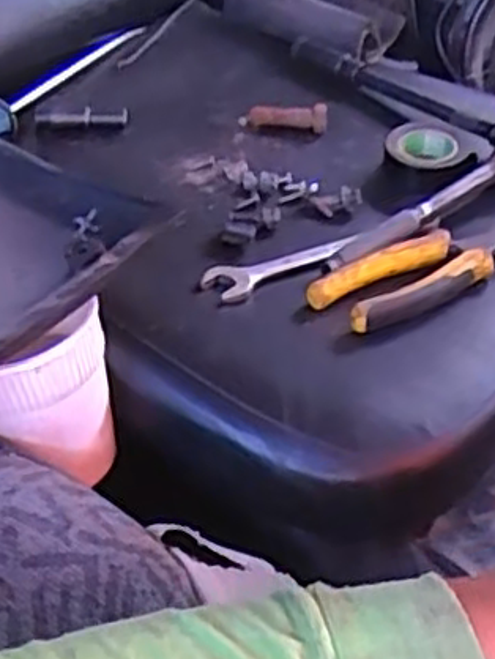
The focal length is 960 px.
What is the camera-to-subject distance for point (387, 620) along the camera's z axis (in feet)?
1.042

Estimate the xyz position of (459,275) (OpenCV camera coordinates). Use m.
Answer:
(0.120, -0.030, 0.560)

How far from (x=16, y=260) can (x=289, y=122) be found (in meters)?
0.270

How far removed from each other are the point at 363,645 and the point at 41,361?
8.40 inches

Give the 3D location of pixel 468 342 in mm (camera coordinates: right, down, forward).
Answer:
(122, 8, 541)

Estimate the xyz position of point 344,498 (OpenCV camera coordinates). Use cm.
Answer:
(4.9, 8.8, 49.3)

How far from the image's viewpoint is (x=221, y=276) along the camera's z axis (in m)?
0.560

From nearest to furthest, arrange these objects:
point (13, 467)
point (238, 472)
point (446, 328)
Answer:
point (13, 467), point (238, 472), point (446, 328)

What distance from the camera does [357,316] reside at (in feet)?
1.738

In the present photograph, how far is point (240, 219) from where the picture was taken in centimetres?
60.8

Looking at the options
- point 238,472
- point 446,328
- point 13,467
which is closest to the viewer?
point 13,467

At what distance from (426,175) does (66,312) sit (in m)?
0.295

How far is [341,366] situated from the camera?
518 mm

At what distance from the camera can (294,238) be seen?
0.603 meters

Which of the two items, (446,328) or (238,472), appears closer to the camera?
(238,472)

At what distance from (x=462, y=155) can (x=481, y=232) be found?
0.076 metres

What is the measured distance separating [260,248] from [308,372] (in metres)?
0.112

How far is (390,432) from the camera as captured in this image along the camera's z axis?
493mm

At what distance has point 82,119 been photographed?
0.681m

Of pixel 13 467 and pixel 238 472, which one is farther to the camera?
pixel 238 472

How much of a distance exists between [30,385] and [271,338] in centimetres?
14.0

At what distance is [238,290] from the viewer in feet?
1.824
